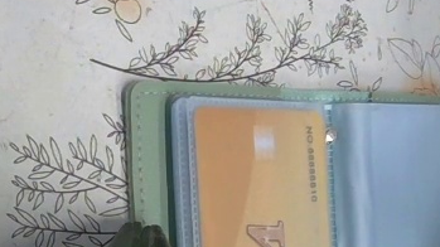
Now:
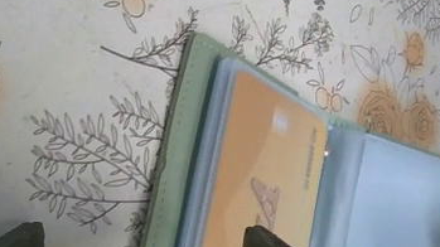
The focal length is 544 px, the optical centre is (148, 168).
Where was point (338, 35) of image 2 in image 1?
[372, 29]
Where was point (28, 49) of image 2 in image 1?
[4, 68]
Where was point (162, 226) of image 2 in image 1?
out of view
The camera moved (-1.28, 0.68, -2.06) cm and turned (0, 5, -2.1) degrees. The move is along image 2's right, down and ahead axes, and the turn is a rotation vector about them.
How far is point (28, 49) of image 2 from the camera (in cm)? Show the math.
In image 1: (4, 68)
Lens distortion: small
Corrected for the turn = (4, 68) rotated by (0, -5, 2.1) degrees = (-44, 59)
Shift in x = -44 − 28 = -72 px
Pixels from centre = -44 − 148 = -192 px
Depth = (focal length × move right − pixels from centre × move ahead) ÷ shift = (544 × (-1.28) − (-192) × (-2.06)) ÷ (-72) = (-696.32 − 395.52) ÷ (-72) = -1091.84 ÷ (-72) = 15.2 cm
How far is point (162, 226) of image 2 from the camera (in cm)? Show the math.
In image 1: out of view, so can't triangulate
Depth by eye ≈ 17.8 cm
